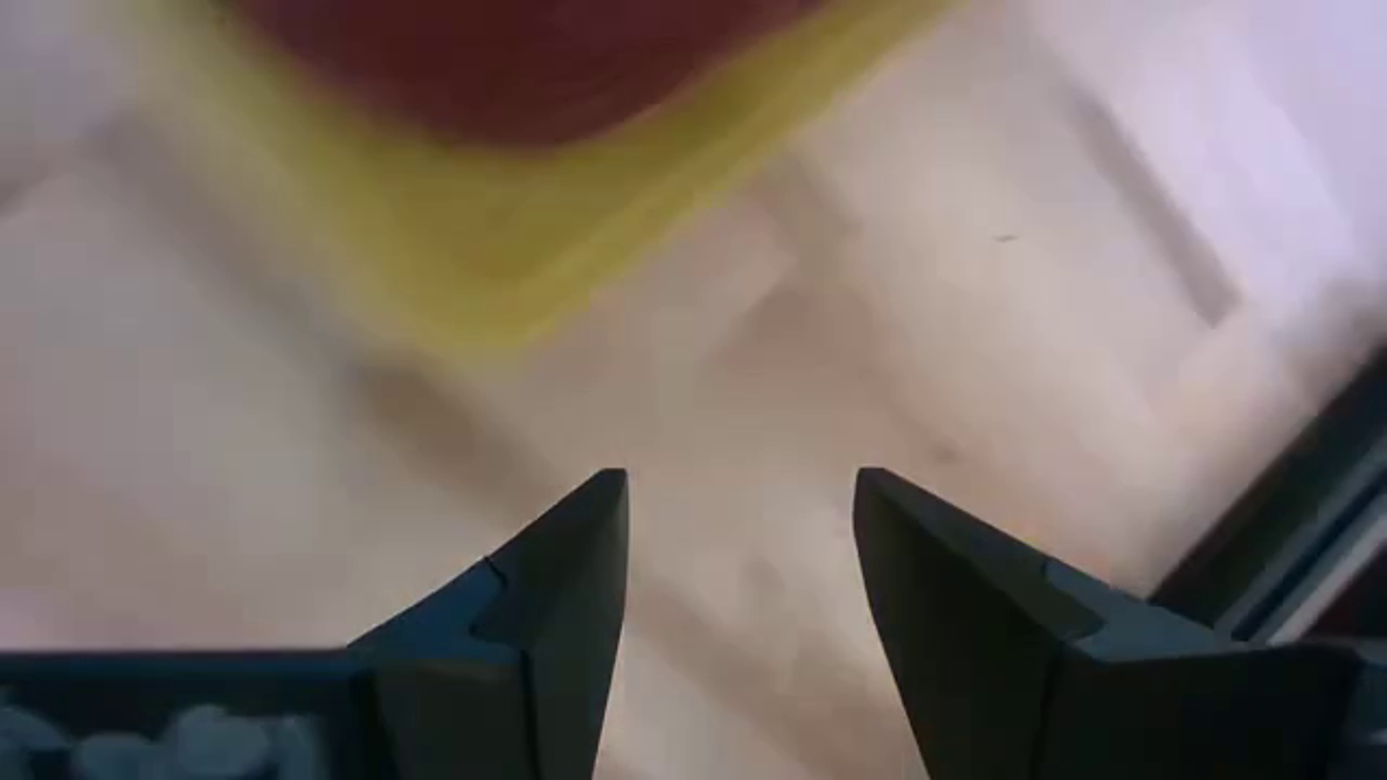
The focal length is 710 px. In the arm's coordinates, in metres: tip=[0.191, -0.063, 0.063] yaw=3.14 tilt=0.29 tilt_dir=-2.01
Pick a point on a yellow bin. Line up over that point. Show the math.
Yellow bin: pixel (521, 239)
Where the gripper would land: (695, 433)
Offset right in the picture ≈ -0.043 m
Offset up in the picture ≈ 0.049 m
Picture right, in the arm's axes = (cos(yaw), sin(yaw)) = (cos(3.14), sin(3.14)) = (-1.000, 0.002)
Picture up, in the arm's axes = (-sin(yaw), cos(yaw)) = (-0.002, -1.000)
Move = offset right × picture right + offset up × picture up = -0.043 × (-1.000, 0.002) + 0.049 × (-0.002, -1.000) = (0.043, -0.049) m
Goal = tip + move = (0.191, -0.063) + (0.043, -0.049) = (0.234, -0.112) m
Length of the move = √(0.043² + (-0.049)²) = 0.065 m
Already lined up (within 0.02 m)? 0.065 ≥ 0.02, so no
